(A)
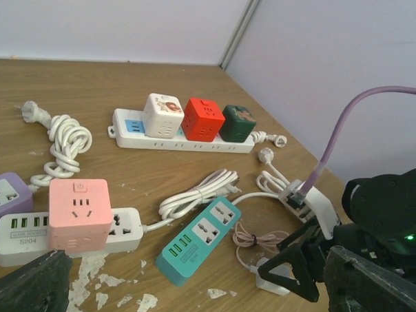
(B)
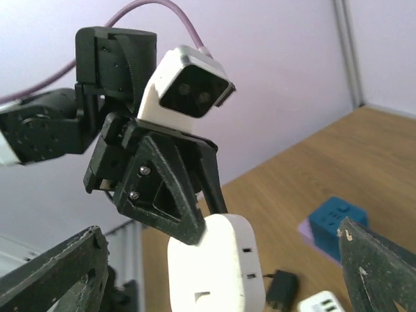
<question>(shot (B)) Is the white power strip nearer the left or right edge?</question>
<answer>Right</answer>
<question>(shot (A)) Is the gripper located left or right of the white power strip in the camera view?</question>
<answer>Right</answer>
